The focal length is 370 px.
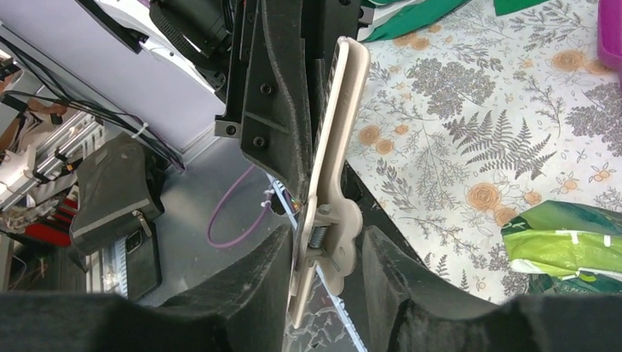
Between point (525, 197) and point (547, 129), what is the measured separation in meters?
0.103

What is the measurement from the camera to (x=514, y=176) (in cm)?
46.1

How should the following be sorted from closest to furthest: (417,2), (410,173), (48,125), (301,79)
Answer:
(301,79) → (410,173) → (417,2) → (48,125)

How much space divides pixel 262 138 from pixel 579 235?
216 millimetres

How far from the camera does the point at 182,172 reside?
81.3cm

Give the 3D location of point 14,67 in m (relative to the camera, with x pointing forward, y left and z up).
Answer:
(0.612, 0.471, 0.172)

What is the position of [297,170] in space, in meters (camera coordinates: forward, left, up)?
(0.158, 0.005, 0.002)

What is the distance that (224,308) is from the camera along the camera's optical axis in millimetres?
68

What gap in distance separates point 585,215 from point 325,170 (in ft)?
0.831

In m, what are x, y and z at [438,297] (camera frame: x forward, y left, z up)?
(0.075, -0.027, -0.025)

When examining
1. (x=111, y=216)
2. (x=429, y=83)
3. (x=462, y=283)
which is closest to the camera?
(x=462, y=283)

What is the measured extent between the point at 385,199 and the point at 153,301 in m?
0.451

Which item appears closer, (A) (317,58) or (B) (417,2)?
(A) (317,58)

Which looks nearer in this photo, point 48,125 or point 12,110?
point 12,110

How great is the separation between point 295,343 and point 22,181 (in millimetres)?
1079

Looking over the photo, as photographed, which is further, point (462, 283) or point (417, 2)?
point (417, 2)

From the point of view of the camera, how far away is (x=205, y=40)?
26.9 centimetres

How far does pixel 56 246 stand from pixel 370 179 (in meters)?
2.528

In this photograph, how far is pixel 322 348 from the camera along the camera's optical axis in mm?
469

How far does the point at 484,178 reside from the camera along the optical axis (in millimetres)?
480

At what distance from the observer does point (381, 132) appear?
0.603m

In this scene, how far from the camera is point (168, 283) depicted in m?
0.663

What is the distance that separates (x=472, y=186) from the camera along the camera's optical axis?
48.2 cm
